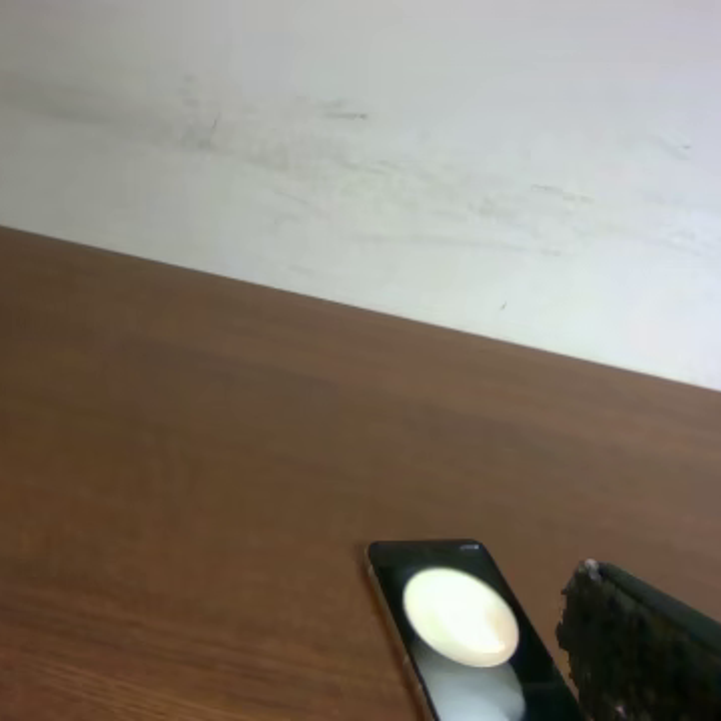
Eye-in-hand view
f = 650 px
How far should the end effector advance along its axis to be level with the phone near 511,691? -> 0.122 meters
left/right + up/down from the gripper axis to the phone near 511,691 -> Right: 0.105 meters, then down: 0.186 meters
